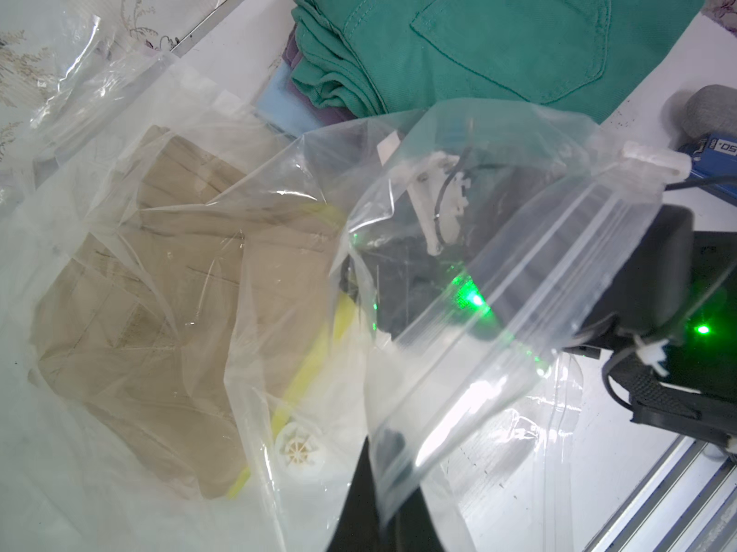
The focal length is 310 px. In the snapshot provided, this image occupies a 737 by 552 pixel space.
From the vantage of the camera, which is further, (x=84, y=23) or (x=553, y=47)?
(x=84, y=23)

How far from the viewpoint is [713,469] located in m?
0.282

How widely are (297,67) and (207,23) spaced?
22.8cm

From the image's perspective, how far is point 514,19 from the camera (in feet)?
0.835

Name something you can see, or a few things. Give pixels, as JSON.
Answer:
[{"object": "vacuum bag", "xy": [523, 267]}]

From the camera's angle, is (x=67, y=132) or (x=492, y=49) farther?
(x=67, y=132)

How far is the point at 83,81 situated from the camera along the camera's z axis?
0.392 metres

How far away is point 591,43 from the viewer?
244mm

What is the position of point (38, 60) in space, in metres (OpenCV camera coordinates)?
(-0.376, -0.232, 0.375)

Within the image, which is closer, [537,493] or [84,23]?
[537,493]

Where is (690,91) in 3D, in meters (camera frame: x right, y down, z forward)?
(0.375, -0.201, 0.335)

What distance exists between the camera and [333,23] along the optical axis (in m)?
0.266

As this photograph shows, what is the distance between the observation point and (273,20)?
40.9cm

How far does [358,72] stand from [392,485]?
29.0cm

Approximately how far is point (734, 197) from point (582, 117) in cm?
23.4

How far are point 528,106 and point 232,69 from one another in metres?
0.362

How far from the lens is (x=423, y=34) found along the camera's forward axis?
260 millimetres

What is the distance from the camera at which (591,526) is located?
11.32 inches
